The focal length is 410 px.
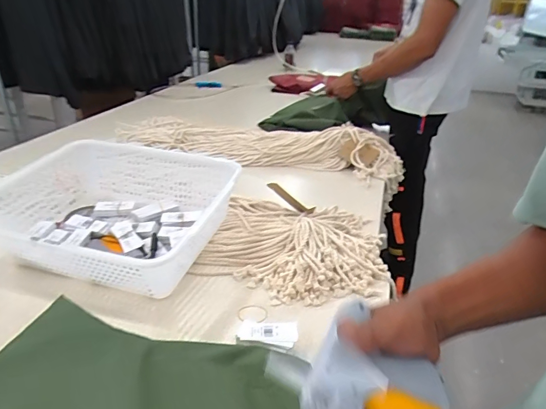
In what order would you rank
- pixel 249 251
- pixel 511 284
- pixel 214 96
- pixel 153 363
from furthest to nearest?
1. pixel 214 96
2. pixel 249 251
3. pixel 153 363
4. pixel 511 284

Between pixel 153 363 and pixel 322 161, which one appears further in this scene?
pixel 322 161

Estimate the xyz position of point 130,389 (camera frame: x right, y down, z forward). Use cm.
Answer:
(-12.9, 16.8, 37.8)

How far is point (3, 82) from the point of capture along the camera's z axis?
172.8 centimetres

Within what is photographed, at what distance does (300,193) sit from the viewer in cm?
118.4

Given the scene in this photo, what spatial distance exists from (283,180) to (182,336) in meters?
0.66

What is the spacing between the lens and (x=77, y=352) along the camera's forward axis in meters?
0.41

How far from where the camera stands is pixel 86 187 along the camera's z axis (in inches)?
37.40

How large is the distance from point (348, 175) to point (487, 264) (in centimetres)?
87.6

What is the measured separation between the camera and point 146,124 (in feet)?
5.20

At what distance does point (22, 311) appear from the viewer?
0.69 meters

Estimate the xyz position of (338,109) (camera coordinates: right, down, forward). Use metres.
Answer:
(0.265, -0.379, 1.637)

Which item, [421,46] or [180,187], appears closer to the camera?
[180,187]

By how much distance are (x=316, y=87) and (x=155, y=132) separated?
3.580 feet

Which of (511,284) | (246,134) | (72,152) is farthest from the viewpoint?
(246,134)

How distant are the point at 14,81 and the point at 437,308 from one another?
6.346ft

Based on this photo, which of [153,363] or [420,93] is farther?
[420,93]

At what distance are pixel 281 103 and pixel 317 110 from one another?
24.78 inches

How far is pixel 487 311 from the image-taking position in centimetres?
35.3

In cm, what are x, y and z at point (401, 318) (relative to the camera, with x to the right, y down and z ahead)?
(9.7, 8.6, 30.8)

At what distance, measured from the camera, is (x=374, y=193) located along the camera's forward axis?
1.13 metres

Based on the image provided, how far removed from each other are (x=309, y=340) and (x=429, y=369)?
33.5cm

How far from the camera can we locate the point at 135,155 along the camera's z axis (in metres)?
0.92
